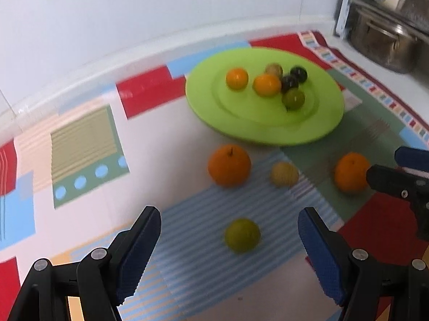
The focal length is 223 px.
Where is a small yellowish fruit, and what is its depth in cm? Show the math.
Position in the image: (283, 174)
Edge pixels: (269, 174), (299, 174)
Size in pixels = 299 - 269 = 30 px
Physical size ≈ 2.9 cm
Distance from the camera = focal length × physical size / size in pixels = 223 × 2.9 / 30 = 21.6 cm
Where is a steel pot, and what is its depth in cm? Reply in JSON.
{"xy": [382, 42], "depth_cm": 35.5}
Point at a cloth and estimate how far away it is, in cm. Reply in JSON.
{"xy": [87, 145], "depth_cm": 24.6}
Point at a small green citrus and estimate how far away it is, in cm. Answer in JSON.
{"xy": [242, 236], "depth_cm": 16.4}
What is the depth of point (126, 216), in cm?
19.2
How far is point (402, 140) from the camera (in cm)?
25.7
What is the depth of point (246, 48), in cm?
35.3
